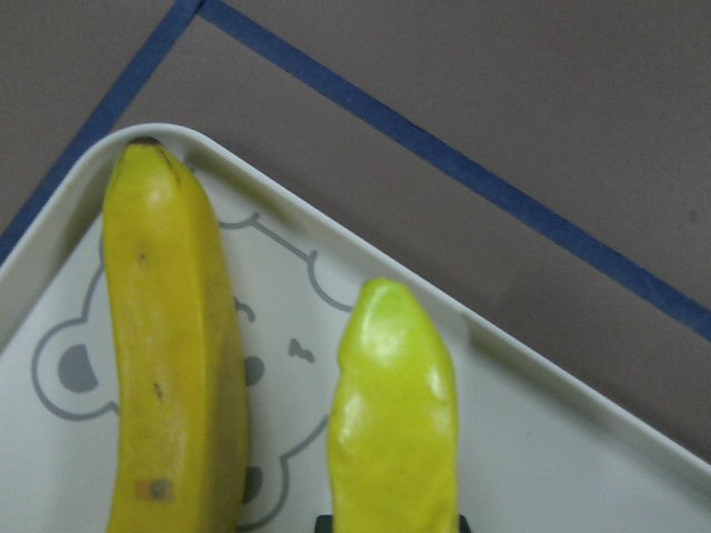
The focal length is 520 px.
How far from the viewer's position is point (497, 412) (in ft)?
0.59

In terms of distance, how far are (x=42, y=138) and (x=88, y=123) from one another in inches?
0.71

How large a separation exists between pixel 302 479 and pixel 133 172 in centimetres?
11.5

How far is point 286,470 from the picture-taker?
0.584 feet

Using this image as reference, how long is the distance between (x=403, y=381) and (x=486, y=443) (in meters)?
0.06

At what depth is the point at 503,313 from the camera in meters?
0.19

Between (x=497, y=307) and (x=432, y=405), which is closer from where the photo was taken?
(x=432, y=405)

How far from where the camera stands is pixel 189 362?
0.15 meters

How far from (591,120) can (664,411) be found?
0.11 metres

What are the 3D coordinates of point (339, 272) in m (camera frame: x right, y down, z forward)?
(-0.006, 0.001, 0.187)

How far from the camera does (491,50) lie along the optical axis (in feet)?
0.65

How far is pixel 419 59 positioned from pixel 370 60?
19 mm

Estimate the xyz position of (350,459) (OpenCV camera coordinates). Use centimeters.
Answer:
(-0.1, 5.0, 13.7)

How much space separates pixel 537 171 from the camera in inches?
7.57

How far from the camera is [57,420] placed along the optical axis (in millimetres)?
180

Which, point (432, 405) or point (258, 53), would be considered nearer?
point (432, 405)

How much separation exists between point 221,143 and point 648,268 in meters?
0.16

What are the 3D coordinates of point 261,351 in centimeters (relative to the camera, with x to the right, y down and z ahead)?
(-3.4, 2.9, 18.3)

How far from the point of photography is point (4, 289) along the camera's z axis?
0.591ft

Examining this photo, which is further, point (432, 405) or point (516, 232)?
point (516, 232)

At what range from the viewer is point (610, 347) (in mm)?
184
